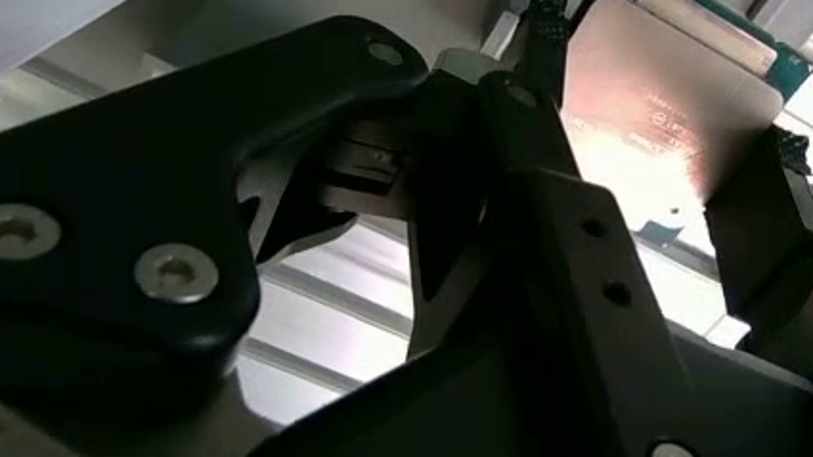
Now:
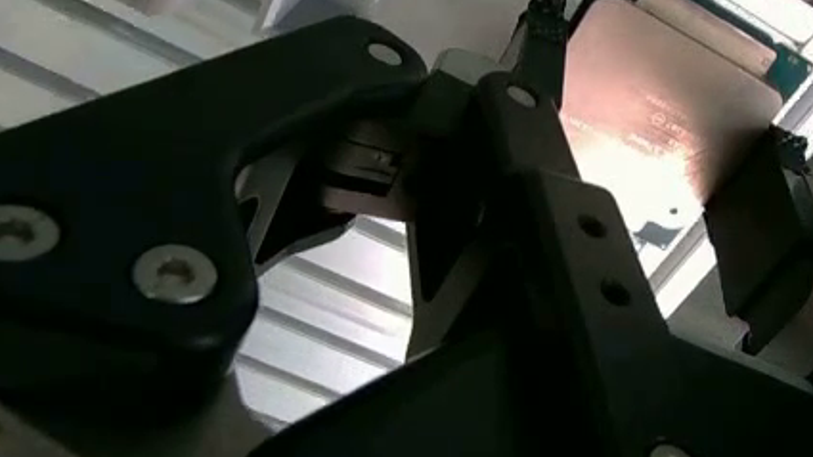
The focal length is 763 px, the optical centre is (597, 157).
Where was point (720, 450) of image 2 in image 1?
on the gripper
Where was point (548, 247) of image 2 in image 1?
on the gripper
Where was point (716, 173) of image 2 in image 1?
moved
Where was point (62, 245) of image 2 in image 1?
on the gripper
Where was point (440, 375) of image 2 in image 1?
on the gripper
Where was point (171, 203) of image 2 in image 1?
on the gripper
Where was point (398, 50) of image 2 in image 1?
on the gripper
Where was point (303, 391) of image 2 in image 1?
out of view
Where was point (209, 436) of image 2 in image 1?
on the gripper
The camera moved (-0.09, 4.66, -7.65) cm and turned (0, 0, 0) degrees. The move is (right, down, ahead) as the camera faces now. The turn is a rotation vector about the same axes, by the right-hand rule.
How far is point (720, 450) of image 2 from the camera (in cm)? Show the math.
Match in image 1: it moves with the camera, so can't triangulate
Depth: about 6.6 cm
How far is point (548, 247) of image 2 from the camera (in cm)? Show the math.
Match in image 1: it moves with the camera, so can't triangulate
Depth: about 8.0 cm
